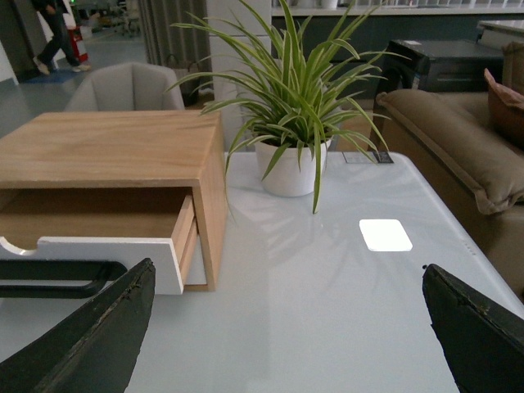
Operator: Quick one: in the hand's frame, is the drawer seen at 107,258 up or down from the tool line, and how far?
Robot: down: 151mm
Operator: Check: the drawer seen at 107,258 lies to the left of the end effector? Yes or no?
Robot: yes
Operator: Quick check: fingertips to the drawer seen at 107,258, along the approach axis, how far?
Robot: around 185mm
